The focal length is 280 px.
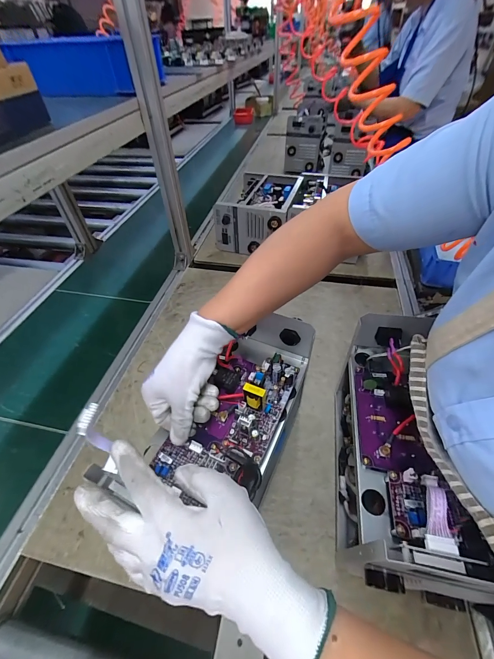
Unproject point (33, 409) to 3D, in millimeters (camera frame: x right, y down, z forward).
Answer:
(-421, 158, 553)

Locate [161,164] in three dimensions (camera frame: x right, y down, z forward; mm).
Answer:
(-208, -402, 685)

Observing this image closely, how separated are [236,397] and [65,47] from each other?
752mm

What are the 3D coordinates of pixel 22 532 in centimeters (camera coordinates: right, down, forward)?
(-33.9, 30.7, 42.4)

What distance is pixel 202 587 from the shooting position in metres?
0.188

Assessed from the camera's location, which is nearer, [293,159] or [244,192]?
[244,192]

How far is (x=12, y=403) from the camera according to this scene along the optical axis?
1.866ft

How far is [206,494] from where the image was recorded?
220 mm

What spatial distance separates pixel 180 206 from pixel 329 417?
657mm

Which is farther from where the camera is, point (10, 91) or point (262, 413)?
point (10, 91)

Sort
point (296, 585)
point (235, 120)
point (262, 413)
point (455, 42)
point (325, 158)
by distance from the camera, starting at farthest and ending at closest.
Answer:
point (235, 120), point (325, 158), point (455, 42), point (262, 413), point (296, 585)

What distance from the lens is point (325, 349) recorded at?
64.0 cm

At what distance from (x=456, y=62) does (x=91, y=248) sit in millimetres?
1484

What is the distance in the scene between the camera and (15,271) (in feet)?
2.998

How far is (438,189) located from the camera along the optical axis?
9.13 inches

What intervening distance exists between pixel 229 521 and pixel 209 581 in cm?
3.6

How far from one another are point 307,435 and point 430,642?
272 mm

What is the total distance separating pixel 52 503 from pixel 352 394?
49.7 centimetres

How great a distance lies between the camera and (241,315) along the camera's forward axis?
305 millimetres

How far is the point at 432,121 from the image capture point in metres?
1.185

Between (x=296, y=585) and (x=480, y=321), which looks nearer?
(x=296, y=585)

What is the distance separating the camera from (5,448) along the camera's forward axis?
508 mm

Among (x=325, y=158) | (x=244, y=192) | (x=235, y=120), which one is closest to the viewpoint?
(x=244, y=192)
